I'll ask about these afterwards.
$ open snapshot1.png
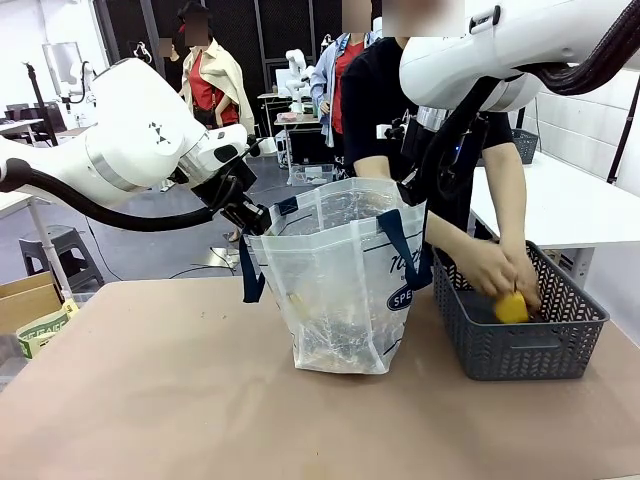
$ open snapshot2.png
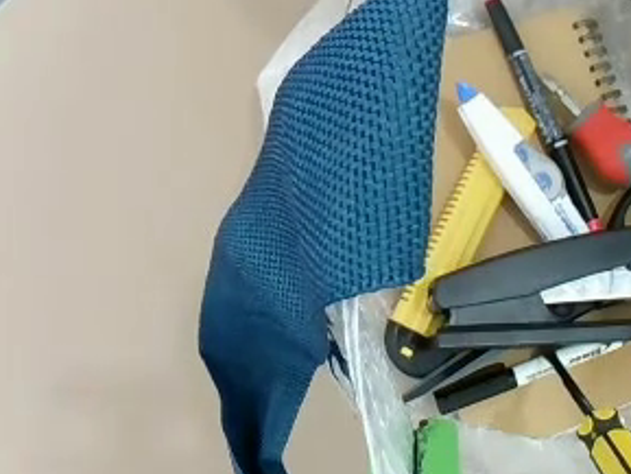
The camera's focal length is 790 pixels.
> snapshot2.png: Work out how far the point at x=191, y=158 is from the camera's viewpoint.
40.8cm
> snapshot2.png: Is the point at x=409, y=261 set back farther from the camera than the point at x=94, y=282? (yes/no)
no
